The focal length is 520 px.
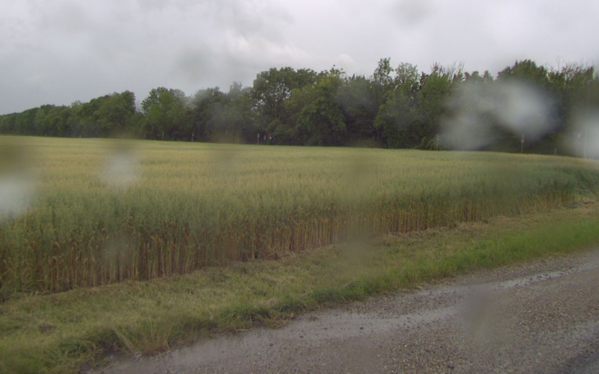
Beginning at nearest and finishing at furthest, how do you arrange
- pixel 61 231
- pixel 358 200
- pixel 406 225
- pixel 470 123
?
pixel 61 231 → pixel 358 200 → pixel 406 225 → pixel 470 123

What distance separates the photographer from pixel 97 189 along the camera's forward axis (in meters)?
7.48

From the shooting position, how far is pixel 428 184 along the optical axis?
12.1 meters

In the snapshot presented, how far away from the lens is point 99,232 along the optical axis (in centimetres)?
656

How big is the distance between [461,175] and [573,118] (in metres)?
55.1

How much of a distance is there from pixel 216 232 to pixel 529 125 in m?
68.1

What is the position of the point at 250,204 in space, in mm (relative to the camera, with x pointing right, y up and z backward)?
(-796, -270, -8432)

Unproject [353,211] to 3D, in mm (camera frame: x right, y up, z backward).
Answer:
(1002, -444, -10242)

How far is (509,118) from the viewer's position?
215 feet

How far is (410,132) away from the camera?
3099 inches

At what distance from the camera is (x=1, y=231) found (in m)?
5.77

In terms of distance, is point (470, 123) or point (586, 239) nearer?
point (586, 239)

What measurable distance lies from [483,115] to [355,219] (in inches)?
2540

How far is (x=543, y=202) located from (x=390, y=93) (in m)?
65.5

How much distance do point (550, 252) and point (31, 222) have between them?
7457mm

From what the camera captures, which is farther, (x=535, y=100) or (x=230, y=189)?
(x=535, y=100)

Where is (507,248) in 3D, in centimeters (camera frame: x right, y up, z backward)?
(309, -86, -827)

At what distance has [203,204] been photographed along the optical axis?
25.2 feet

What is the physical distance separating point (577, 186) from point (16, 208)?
63.4ft

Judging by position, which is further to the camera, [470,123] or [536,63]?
[470,123]

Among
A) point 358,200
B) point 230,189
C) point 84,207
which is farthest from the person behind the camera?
point 358,200

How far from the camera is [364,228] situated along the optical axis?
10.4 m

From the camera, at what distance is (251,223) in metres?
8.23
